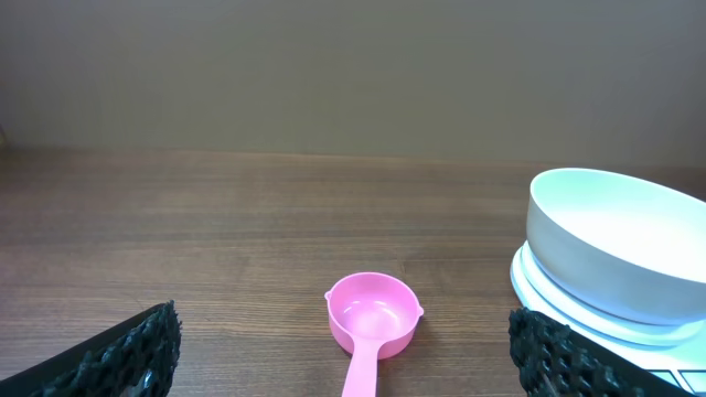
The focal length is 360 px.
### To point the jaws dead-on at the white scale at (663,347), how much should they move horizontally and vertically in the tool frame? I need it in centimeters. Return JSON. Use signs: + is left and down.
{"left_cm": -23.9, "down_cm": 15.2}

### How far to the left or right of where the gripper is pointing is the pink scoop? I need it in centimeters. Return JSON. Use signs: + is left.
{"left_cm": -2.0}

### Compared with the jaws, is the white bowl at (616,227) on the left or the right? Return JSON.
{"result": "right"}

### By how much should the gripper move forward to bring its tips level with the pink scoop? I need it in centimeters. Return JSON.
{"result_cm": 16.8}

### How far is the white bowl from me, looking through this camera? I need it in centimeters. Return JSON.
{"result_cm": 36.3}

